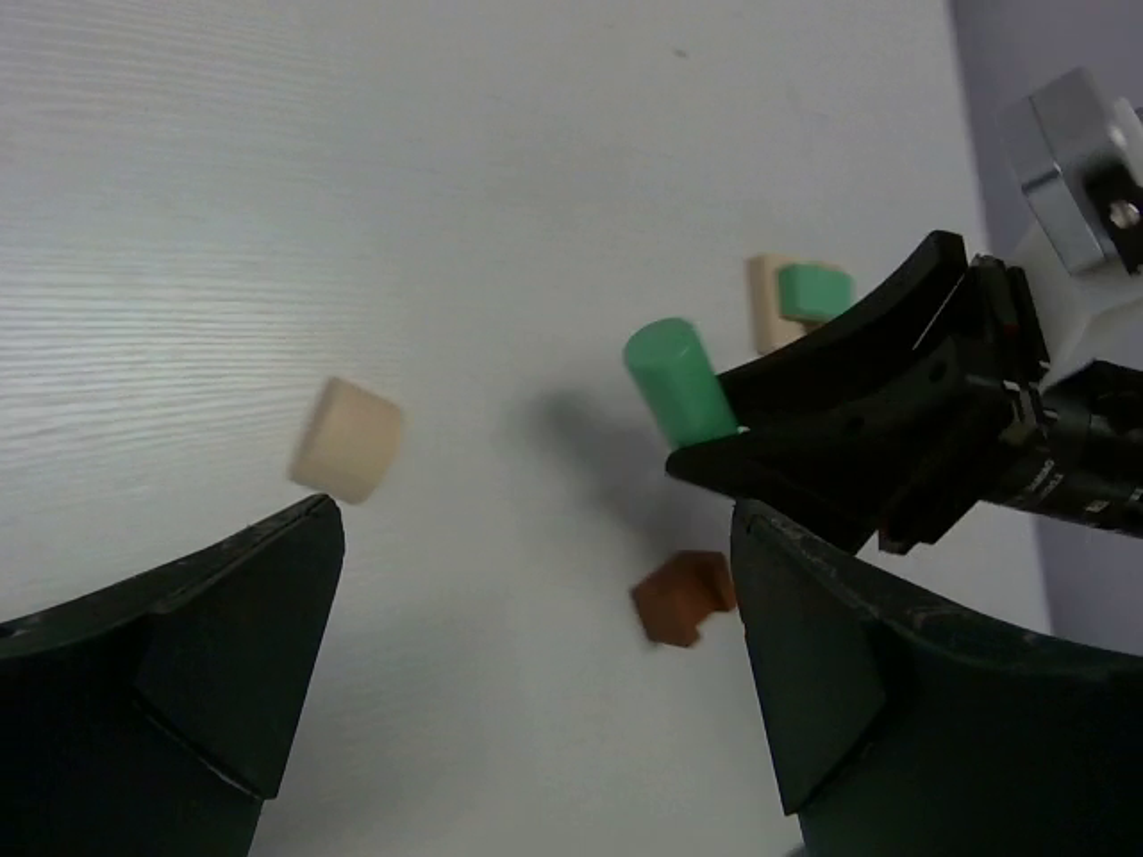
To slide the tan block near (350, 441) toward the mint green block near (665, 356), which way do I push it, left or right, from the camera's view? right
A horizontal line sweeps down the photo from the top edge. Which of the dark brown notched block near (688, 588) or the tan block near (350, 441) does it touch first? the tan block
If you cropped rows off the top of the photo one at a time, which of the dark brown notched block near (688, 588) or the mint green block near (665, 356) would disappear first? the mint green block
Would choosing the dark brown notched block near (688, 588) be an error if the request was for whichever of the dark brown notched block near (688, 588) and the tan block near (350, 441) is further left in the image? yes
